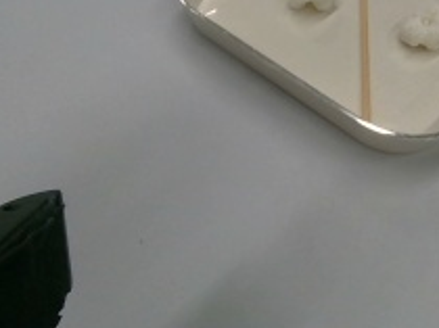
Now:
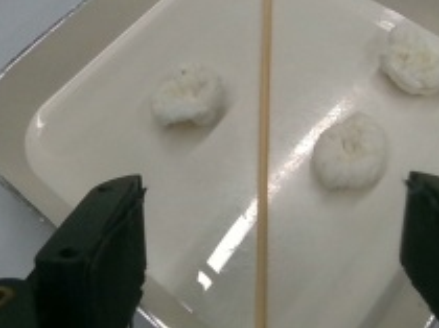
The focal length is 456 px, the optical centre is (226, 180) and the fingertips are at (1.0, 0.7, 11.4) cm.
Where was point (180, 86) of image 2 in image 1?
out of view
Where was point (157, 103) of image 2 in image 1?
out of view
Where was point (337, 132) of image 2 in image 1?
[418, 14]
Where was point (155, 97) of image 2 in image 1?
out of view
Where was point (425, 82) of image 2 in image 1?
out of view
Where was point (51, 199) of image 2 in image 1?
[225, 33]
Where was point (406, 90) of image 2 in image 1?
out of view
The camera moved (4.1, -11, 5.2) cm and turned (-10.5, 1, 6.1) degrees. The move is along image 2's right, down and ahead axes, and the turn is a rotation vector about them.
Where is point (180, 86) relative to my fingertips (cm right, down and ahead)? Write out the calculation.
In image 1: out of view, so can't triangulate
Depth by eye ~ 15.2 cm
Right of the camera = (x - centre x) * depth / focal length = (180 - 226) * 15.2 / 456 = -1.5 cm
Down from the camera = (y - centre y) * depth / focal length = (86 - 180) * 15.2 / 456 = -3.1 cm
From the fingertips = (right, down, depth) - fingertips = (-1.5, -3.1, 15.2) - (1.0, 0.7, 11.4) = (-2.5, -3.8, 3.8) cm
Between the fingers? no
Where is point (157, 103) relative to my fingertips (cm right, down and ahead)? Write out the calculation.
In image 1: out of view, so can't triangulate
Depth by eye ~ 15.0 cm
Right of the camera = (x - centre x) * depth / focal length = (157 - 226) * 15.0 / 456 = -2.3 cm
Down from the camera = (y - centre y) * depth / focal length = (103 - 180) * 15.0 / 456 = -2.5 cm
From the fingertips = (right, down, depth) - fingertips = (-2.3, -2.5, 15.0) - (1.0, 0.7, 11.4) = (-3.3, -3.2, 3.6) cm
Between the fingers? no
